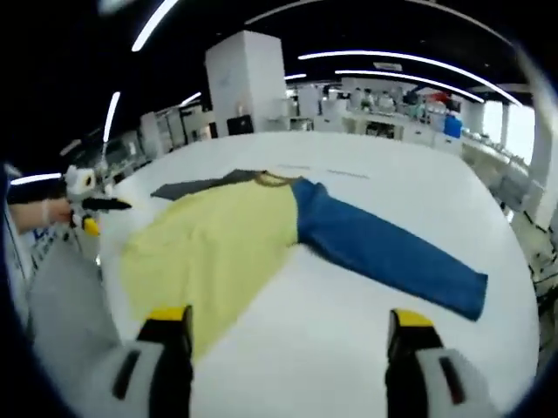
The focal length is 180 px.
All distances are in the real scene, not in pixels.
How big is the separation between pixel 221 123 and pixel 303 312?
3447 millimetres

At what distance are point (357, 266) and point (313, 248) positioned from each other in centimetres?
6.7

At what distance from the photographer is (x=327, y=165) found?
0.510 meters

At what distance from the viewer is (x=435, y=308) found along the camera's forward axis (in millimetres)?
143

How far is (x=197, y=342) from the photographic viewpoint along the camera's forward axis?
0.495ft

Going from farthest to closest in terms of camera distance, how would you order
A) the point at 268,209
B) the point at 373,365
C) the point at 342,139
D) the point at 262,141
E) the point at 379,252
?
the point at 262,141
the point at 342,139
the point at 268,209
the point at 379,252
the point at 373,365

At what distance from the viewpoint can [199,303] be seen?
0.632 feet

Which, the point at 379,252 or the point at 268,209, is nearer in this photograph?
the point at 379,252

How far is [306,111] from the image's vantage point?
2188 mm

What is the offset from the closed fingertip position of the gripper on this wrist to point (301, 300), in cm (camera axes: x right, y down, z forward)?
(0.3, 2.9, 6.2)

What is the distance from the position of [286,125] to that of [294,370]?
3.385m

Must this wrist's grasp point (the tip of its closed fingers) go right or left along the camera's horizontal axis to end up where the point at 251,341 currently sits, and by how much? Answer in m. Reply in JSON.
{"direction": "left", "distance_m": 0.048}

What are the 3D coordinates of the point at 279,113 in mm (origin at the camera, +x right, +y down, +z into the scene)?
(-132, -1676, 2394)

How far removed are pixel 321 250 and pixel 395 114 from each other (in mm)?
5707

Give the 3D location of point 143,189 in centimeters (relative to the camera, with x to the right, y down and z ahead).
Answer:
(-67.1, -16.5, 64.4)

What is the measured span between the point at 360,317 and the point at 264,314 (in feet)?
0.334

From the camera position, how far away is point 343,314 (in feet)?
0.553

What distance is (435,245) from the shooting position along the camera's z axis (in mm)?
217

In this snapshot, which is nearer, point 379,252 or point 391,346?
point 391,346

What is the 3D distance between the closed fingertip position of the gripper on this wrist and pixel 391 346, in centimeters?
7.3

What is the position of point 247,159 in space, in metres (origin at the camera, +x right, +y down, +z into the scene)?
(-0.156, -0.247, 0.654)

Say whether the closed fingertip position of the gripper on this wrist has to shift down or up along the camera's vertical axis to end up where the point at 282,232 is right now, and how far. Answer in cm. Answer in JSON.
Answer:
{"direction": "up", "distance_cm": 4.3}

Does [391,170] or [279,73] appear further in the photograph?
[279,73]

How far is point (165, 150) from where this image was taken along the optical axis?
4.530 m

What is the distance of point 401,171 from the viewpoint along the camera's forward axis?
44.4cm

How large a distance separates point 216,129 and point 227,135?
0.408 m

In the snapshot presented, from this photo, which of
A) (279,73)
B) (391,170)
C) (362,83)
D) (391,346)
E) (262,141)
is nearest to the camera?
(391,346)
